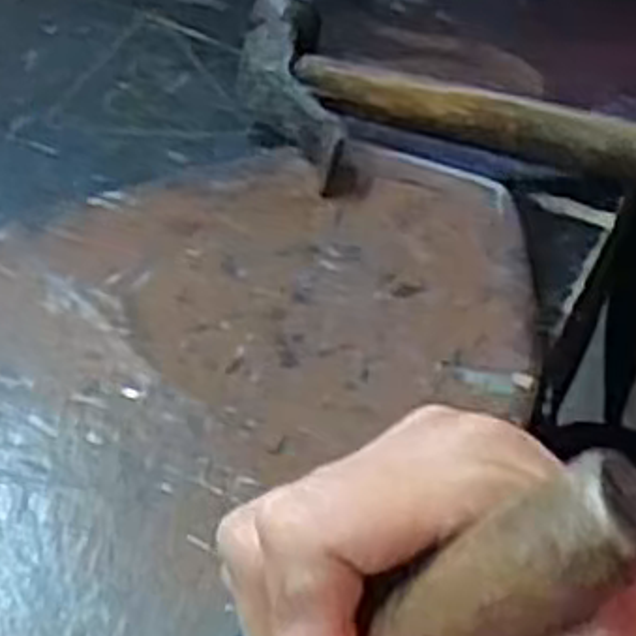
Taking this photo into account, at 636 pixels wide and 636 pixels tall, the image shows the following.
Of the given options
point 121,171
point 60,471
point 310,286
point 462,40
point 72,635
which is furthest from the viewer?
point 462,40

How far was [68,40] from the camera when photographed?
0.52 metres

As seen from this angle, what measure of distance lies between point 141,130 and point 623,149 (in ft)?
0.58

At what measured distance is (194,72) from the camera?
514 mm

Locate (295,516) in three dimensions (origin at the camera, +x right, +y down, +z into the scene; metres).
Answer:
(-0.004, 0.038, 0.245)

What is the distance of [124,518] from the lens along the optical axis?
1.077 ft

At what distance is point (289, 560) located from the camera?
244mm

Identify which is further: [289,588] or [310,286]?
[310,286]

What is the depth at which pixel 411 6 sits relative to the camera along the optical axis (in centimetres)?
56.3

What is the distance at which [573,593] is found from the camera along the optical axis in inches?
9.24

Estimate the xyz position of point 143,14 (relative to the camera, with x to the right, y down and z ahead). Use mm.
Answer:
(-74, -128, 538)

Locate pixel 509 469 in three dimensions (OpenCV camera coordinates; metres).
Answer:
(0.038, 0.030, 0.256)

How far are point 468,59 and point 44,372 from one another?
25.8 cm

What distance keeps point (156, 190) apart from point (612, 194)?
0.553ft

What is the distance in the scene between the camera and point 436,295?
40.2cm

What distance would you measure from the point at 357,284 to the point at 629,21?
0.860ft

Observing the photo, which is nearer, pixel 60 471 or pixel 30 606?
pixel 30 606

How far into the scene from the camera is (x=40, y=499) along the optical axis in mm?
331

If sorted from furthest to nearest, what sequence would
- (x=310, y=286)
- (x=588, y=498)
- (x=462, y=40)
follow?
(x=462, y=40) > (x=310, y=286) > (x=588, y=498)

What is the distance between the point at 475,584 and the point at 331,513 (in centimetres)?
3.0

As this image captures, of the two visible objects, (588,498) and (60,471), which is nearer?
(588,498)

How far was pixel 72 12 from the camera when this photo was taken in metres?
0.54
